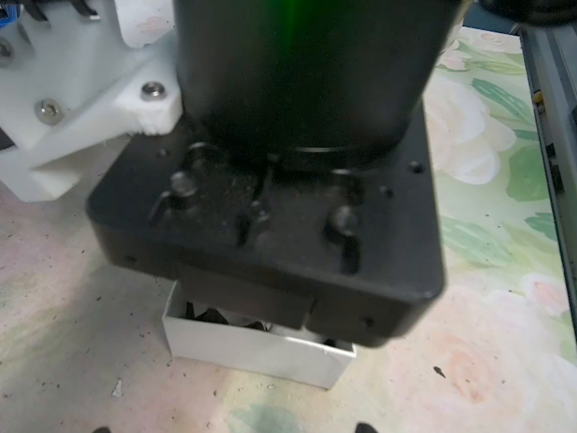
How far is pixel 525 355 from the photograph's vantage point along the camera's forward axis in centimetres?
17.2

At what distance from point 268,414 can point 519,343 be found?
12.3cm

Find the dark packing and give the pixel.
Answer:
(208,318)

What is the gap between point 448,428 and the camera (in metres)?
0.14

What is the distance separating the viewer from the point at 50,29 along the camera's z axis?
0.271 feet

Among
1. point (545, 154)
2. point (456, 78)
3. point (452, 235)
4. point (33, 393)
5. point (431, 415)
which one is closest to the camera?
point (33, 393)

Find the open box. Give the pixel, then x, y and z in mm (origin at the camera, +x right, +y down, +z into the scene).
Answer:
[256, 358], at (-13, 52, 130)

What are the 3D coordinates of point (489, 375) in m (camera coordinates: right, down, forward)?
(0.085, 0.065, 0.162)

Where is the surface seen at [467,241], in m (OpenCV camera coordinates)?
(0.098, 0.014, 0.213)

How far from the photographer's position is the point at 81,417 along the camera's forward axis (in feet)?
0.39

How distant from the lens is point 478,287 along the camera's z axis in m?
0.19

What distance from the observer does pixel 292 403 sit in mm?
136

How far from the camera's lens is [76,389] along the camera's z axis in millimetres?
123

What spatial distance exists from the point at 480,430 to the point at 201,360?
11.4cm

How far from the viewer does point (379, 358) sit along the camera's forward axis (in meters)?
0.16

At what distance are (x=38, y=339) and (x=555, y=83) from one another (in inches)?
17.07

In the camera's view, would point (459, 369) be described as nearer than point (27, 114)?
No

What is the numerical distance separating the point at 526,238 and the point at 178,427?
212 millimetres

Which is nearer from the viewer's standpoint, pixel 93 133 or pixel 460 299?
pixel 93 133
